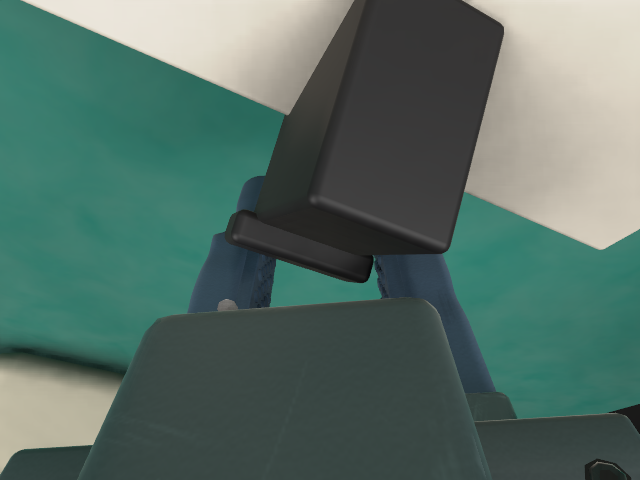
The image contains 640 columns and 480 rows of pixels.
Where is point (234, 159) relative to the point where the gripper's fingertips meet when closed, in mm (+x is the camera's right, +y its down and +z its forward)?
(-41, -21, 58)

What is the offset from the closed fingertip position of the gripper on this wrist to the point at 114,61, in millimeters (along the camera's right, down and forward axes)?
(-80, -53, 19)

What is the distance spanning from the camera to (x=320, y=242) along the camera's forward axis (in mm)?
114

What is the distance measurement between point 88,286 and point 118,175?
128 mm

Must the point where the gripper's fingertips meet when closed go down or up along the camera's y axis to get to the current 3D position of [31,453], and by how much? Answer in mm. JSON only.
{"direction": "down", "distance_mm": 45}

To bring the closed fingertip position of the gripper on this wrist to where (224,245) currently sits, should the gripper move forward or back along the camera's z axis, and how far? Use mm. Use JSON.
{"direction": "back", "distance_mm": 42}

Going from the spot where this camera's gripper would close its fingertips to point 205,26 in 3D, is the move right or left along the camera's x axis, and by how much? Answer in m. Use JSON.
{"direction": "left", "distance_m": 0.023}

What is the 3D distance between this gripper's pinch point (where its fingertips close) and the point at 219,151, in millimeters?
76

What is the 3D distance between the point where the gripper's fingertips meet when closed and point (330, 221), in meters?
0.084

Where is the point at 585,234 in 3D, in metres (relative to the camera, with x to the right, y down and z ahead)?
(0.077, -0.002, 0.140)

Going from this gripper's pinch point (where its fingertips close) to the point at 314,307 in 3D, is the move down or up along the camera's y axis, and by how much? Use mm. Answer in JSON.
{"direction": "down", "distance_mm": 23}

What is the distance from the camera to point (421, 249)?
8.6 centimetres

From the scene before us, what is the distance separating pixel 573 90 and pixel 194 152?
0.543ft

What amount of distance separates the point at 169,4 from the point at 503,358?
1.205 ft

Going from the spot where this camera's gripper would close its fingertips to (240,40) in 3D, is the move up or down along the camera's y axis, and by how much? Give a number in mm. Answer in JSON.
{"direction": "up", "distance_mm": 24}

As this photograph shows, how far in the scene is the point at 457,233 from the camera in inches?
10.22

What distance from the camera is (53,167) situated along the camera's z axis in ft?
0.783

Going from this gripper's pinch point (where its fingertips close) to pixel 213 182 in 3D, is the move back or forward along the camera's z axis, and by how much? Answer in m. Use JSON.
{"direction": "forward", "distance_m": 0.072}

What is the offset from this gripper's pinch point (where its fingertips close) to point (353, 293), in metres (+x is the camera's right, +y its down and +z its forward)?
(0.021, 0.051, 0.150)

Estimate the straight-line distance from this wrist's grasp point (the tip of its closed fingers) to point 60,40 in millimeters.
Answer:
115
